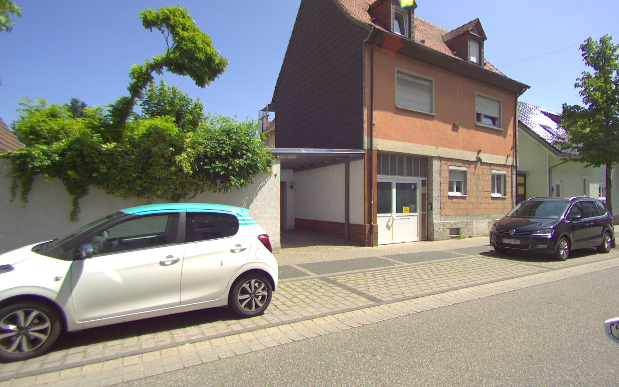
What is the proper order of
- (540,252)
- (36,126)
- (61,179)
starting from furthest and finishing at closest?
(540,252) → (36,126) → (61,179)

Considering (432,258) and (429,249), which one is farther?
(429,249)

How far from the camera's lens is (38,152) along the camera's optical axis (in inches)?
250

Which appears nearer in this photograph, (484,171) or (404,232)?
(404,232)

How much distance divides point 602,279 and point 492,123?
10622mm

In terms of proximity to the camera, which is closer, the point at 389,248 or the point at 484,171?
the point at 389,248

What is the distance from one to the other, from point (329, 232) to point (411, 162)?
13.7 feet

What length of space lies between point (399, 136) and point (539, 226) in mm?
5145

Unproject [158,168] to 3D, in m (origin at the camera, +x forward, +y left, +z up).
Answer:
(7.19, 3.48, 0.60)

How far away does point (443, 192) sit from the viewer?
13041 mm

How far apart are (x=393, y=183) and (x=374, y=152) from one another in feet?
5.29

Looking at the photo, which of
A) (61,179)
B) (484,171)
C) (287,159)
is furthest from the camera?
(484,171)

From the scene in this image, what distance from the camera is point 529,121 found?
18.7 meters

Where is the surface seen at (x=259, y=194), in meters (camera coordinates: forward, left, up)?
(8.91, 1.47, 0.03)

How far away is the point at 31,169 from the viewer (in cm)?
632

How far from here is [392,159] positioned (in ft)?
39.0

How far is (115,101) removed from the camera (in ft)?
24.5

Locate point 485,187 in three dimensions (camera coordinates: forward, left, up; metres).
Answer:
(14.62, -8.00, 0.38)

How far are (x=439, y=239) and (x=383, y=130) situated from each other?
4.59 metres

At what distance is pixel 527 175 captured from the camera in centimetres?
1828

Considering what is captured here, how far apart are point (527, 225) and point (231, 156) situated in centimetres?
810

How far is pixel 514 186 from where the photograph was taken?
17.9 m

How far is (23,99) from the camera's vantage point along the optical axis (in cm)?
788
